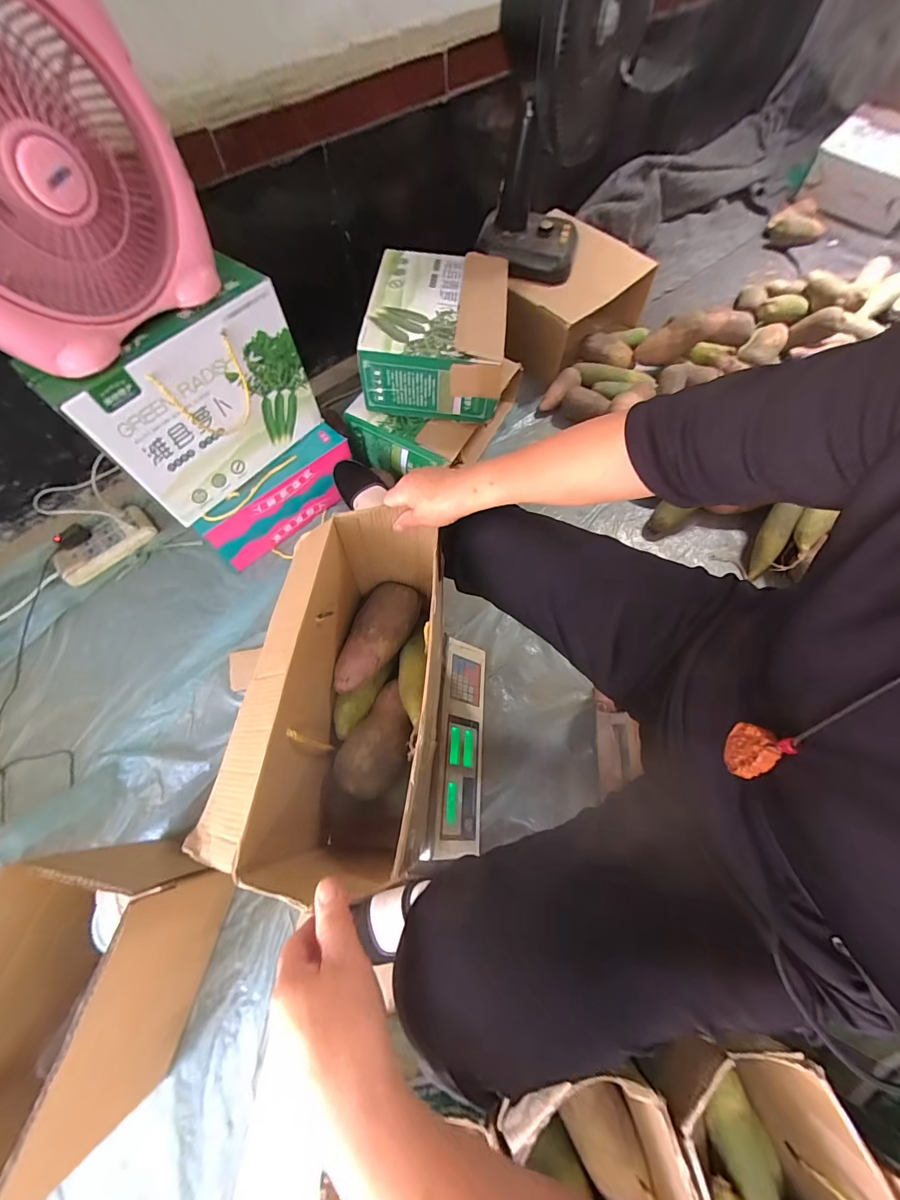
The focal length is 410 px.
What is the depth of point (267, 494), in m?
0.818
